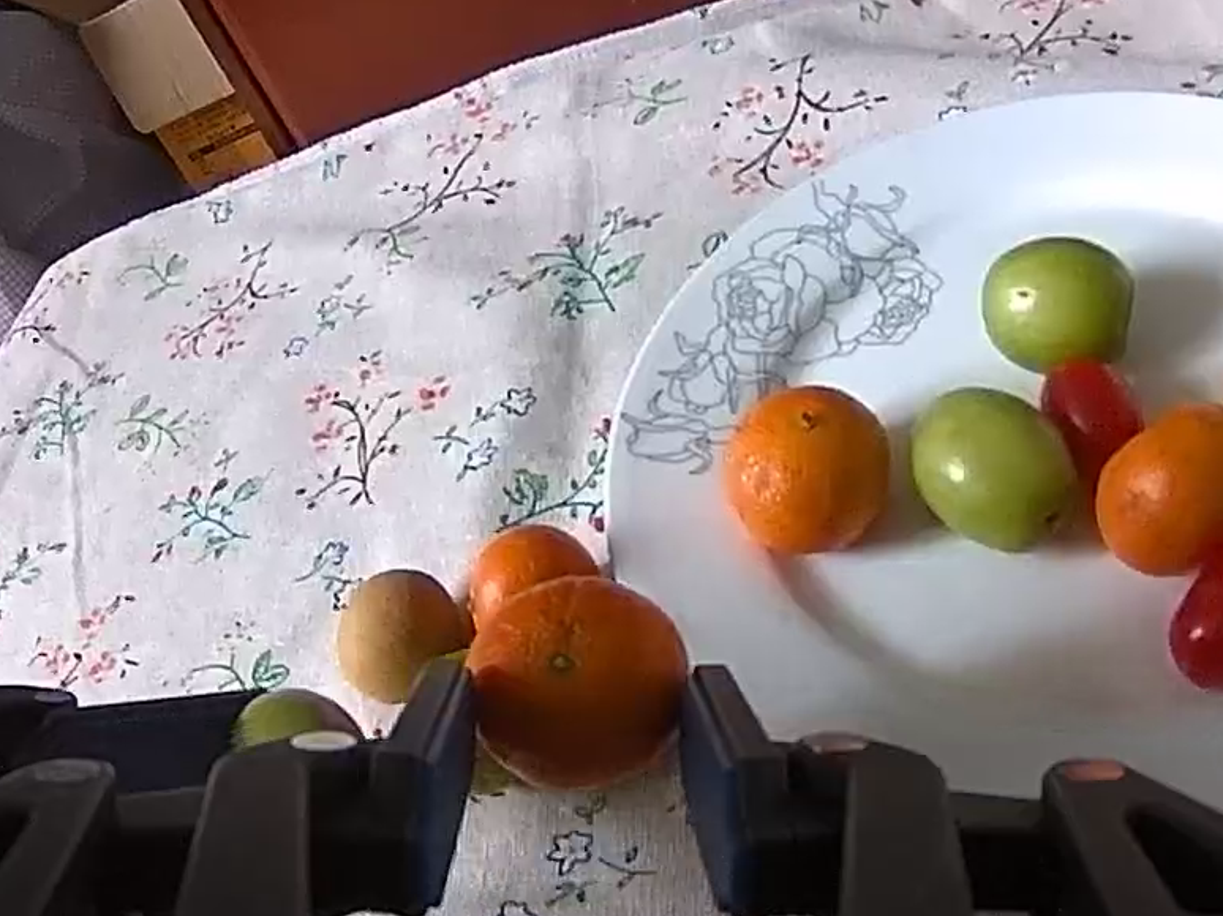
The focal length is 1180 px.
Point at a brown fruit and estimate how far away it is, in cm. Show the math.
Pixel: (395, 618)
Edge pixels: (344, 677), (443, 586)
Size in the image = √((443 - 344)² + (677 - 586)²) = 134 px
Physical size ≈ 3.0 cm
Depth = focal length · physical size / size in the image = 1180 · 3.0 / 134 = 26.4 cm
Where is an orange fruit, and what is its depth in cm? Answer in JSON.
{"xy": [1185, 482], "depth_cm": 18.1}
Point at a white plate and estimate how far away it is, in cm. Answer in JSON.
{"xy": [921, 638], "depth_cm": 21.2}
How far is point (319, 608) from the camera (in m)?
0.288
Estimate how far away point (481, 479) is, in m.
0.293
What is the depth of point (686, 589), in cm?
23.1
